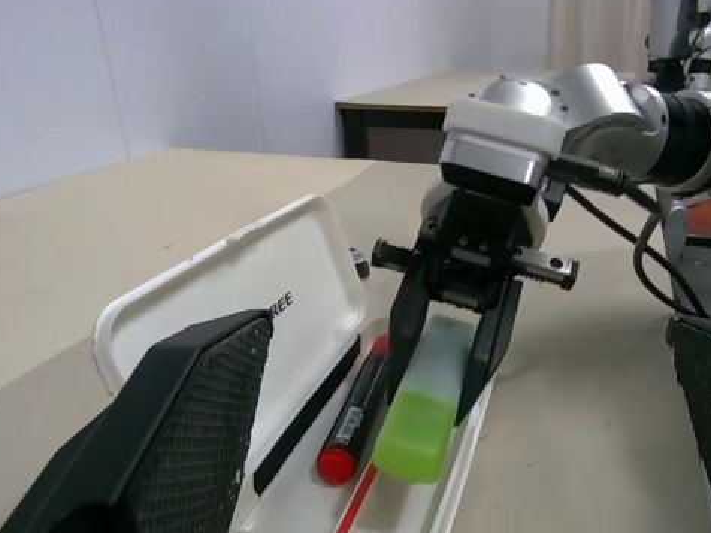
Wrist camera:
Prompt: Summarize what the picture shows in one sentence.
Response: A robot gripper holds a green and translucent item at an open white case containing a black and red marker on a beige table.

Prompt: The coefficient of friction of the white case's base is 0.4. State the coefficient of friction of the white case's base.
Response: It is 0.4.

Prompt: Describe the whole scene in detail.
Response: A silver and white robot arm with a black gripper holds a translucent and bright green block-like item over an open white case on a beige table. Inside the case are a black marker with red ends and a thin red item. Black gripper fingers show at the edges of the view, and a pale wall and another table are in the background.

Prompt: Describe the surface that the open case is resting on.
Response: The case rests on a smooth beige tabletop.

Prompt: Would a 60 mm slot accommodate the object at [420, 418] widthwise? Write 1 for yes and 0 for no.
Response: 1

